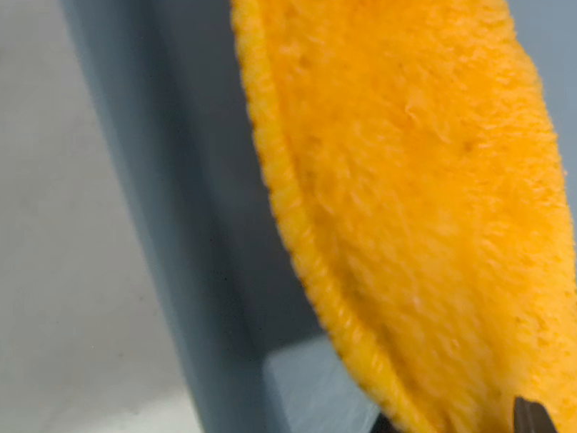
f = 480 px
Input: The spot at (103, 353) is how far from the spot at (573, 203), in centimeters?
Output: Approx. 12.1 cm.
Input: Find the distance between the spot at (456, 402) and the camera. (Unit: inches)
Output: Approx. 3.6 in.
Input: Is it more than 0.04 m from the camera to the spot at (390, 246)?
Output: Yes.
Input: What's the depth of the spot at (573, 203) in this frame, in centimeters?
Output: Approx. 12.7 cm.
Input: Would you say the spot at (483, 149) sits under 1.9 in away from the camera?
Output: No.
